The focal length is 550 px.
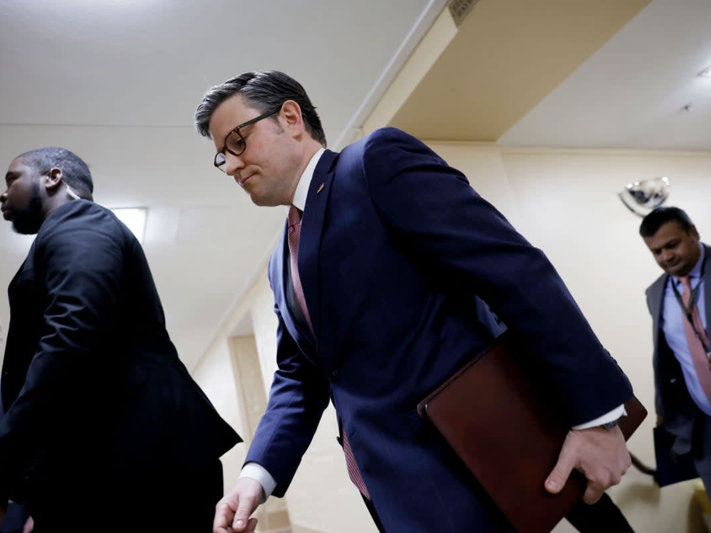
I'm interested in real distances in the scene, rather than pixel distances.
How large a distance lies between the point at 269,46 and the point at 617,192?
3.07 m

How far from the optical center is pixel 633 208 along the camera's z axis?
4.35m

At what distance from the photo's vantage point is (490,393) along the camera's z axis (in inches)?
33.7

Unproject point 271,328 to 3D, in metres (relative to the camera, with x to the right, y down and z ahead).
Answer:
(-0.83, 0.61, 5.45)

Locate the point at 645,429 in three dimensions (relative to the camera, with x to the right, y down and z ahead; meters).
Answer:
(1.92, 1.08, 3.69)

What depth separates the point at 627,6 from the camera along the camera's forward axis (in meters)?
2.52

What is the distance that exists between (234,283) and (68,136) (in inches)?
122

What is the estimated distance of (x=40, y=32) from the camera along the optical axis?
236cm

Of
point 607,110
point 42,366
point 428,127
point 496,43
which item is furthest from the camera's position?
point 607,110

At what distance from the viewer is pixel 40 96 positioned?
2.75 m

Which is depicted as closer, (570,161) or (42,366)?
(42,366)

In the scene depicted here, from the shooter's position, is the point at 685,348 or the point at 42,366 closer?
the point at 42,366

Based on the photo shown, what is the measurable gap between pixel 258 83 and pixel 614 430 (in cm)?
102

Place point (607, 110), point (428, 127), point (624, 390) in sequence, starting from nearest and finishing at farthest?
point (624, 390), point (428, 127), point (607, 110)

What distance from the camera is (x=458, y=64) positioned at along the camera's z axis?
2.81m

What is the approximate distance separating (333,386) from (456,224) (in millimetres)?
380

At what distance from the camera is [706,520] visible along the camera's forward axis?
362cm

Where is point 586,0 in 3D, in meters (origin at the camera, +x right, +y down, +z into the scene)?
(1.03, -1.19, 2.49)

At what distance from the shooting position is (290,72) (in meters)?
3.00

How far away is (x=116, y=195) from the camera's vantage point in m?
3.88

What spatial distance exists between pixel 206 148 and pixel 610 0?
237 cm

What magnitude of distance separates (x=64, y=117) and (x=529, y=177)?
10.2ft
